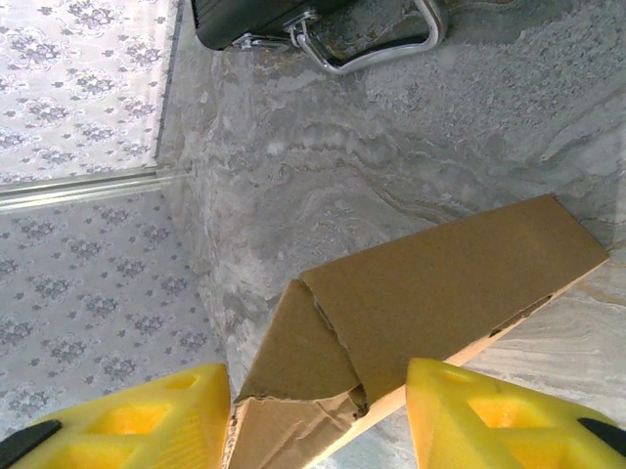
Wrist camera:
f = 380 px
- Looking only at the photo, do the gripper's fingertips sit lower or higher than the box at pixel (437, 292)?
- In the photo, the gripper's fingertips appear lower than the box at pixel (437, 292).
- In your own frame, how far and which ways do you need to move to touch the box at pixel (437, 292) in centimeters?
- For the tool tip to get to the box, move it 3.7 centimeters to the right, 0.6 centimeters up and 2.9 centimeters forward.
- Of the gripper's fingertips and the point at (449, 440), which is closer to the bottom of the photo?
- The point at (449, 440) is nearer the bottom of the photo than the gripper's fingertips.
